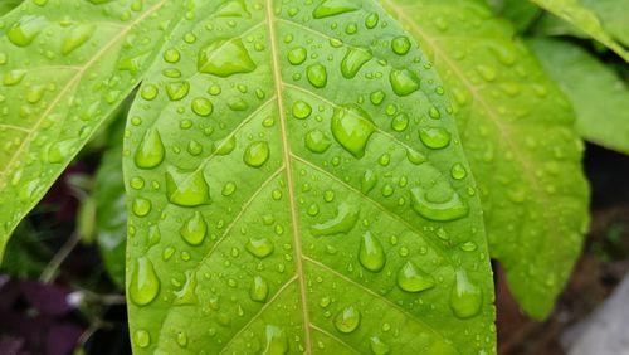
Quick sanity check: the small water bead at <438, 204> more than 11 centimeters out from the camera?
Yes
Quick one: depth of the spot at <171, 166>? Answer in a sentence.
It's about 15.6 centimeters away.
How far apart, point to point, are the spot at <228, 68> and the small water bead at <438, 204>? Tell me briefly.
Looks like 4.4 centimeters.
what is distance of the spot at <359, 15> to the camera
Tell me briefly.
Approximately 16.6 centimeters.
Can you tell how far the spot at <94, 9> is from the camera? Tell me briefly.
Estimated at 17.7 centimeters.
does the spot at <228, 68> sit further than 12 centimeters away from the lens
Yes
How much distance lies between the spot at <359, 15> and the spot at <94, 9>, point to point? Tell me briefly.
Roughly 5.2 centimeters in a straight line.
